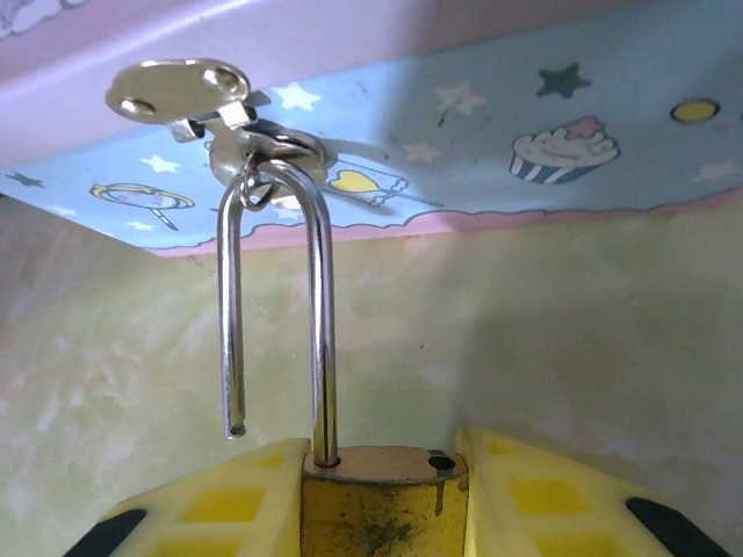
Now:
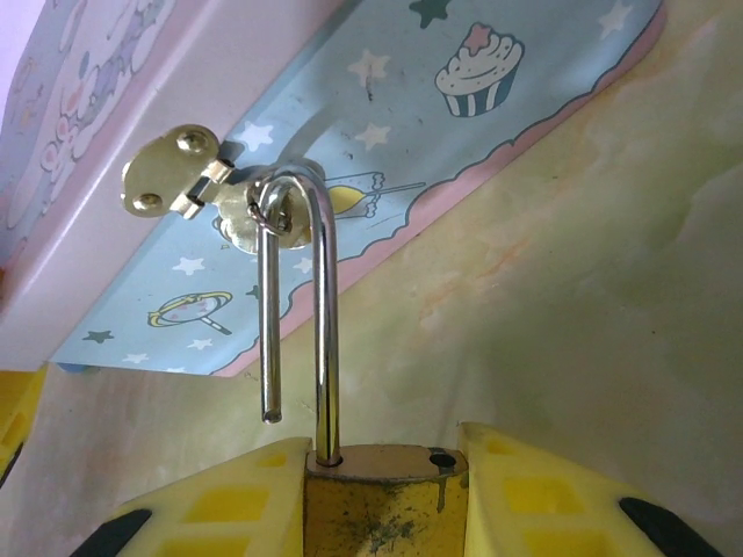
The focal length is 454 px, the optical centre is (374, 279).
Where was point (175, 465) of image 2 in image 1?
[80, 338]
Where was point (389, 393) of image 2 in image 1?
[357, 306]
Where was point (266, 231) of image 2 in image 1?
moved
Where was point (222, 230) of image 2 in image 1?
moved
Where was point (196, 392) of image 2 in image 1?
[122, 265]
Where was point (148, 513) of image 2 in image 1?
on the gripper
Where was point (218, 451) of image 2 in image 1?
[139, 332]
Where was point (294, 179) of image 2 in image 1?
moved
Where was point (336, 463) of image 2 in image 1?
on the gripper
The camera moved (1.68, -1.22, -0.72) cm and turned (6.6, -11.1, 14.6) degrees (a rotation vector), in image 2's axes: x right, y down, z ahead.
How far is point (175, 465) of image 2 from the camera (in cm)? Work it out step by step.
Same point in image 1: (80, 338)
Lens distortion: small
Corrected for the turn = (80, 338) rotated by (-6.6, 11.1, -14.6) degrees = (213, 441)
Shift in x = 213 - 175 = 38 px
Pixels from centre = 213 - 374 = -161 px
Depth = (focal length * move right - pixels from centre * move ahead) / shift = (454 * 1.68 - (-161) * (-0.72)) / 38 = (762.72 - 115.92) / 38 = 646.8 / 38 = 17.0 cm
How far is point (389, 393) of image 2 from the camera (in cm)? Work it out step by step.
Same point in image 1: (357, 306)
Lens distortion: small
Corrected for the turn = (357, 306) rotated by (-6.6, 11.1, -14.6) degrees = (459, 352)
Shift in x = 459 - 389 = 70 px
Pixels from centre = 459 - 374 = 85 px
Depth = (focal length * move right - pixels from centre * move ahead) / shift = (454 * 1.68 - 85 * (-0.72)) / 70 = (762.72 - (-61.2)) / 70 = 823.92 / 70 = 11.8 cm
